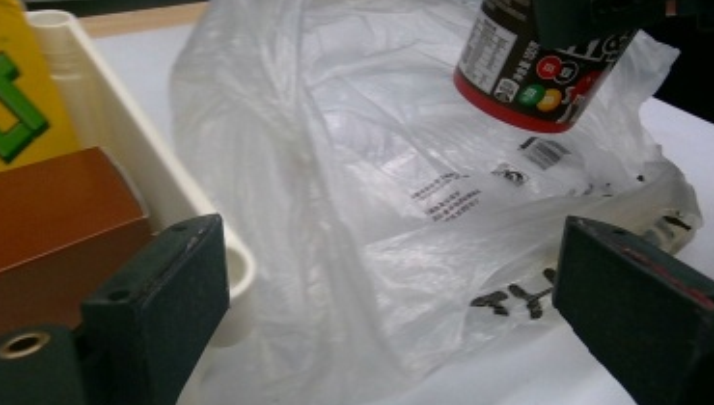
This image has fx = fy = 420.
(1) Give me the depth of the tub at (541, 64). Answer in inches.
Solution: 6.8 in
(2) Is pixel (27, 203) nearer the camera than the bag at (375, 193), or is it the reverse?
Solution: pixel (27, 203)
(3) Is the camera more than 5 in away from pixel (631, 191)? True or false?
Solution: true
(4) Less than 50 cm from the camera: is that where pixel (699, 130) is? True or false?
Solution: true
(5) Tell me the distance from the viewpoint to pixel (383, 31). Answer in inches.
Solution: 14.6 in
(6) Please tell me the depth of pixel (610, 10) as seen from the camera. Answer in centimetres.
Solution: 14.6 cm
